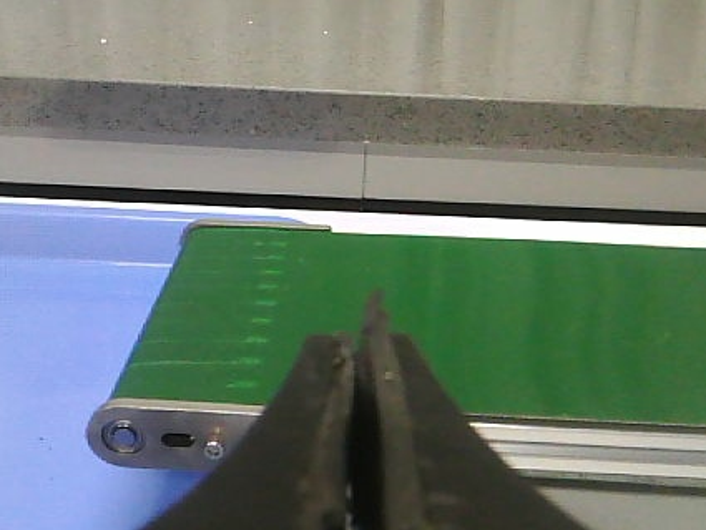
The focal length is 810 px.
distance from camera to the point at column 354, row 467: 11 centimeters
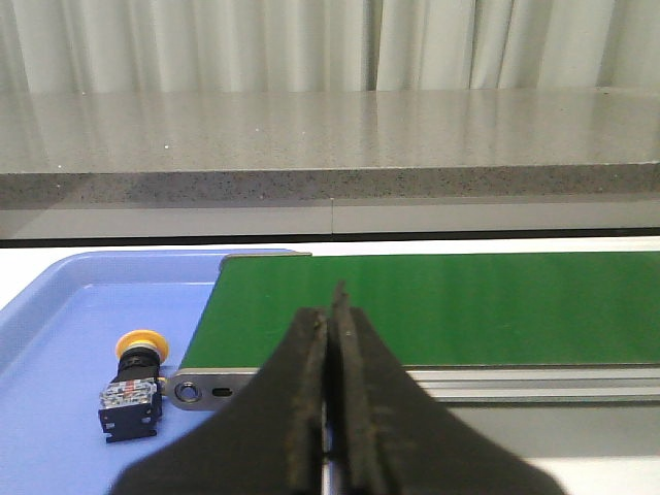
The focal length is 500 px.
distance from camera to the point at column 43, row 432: 34 centimeters
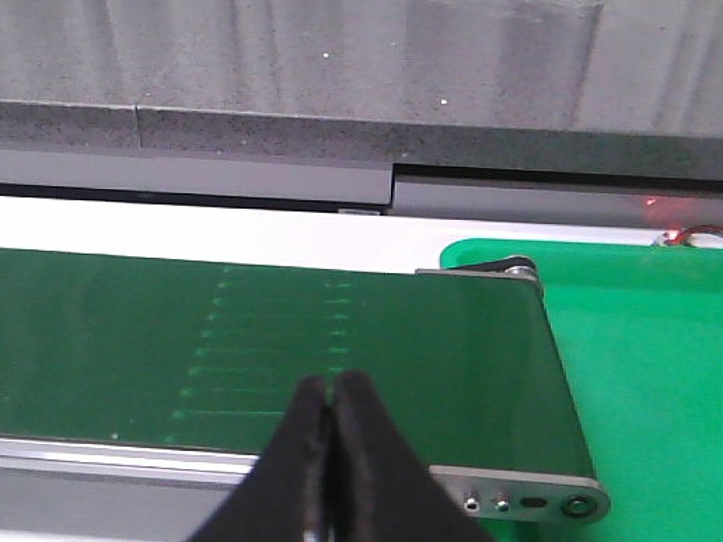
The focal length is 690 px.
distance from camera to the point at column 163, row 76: 64 centimeters
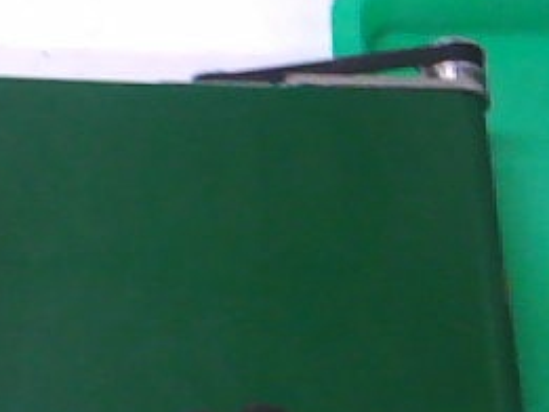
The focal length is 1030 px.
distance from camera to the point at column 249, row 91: 40 centimeters
